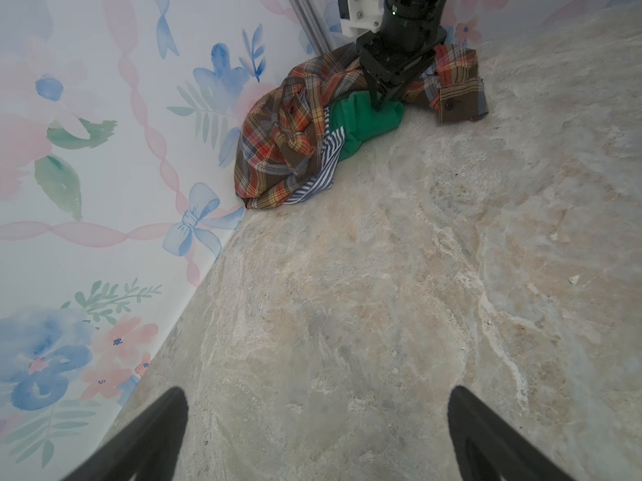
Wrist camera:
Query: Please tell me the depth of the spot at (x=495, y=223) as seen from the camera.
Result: ~0.292 m
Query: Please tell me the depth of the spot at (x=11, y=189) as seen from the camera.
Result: ~0.363 m
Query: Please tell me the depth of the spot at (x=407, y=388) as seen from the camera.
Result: ~0.255 m
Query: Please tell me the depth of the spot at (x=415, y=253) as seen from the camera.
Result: ~0.323 m
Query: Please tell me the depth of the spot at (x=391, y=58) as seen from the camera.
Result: ~0.335 m
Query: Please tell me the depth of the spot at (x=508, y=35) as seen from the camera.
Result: ~0.432 m
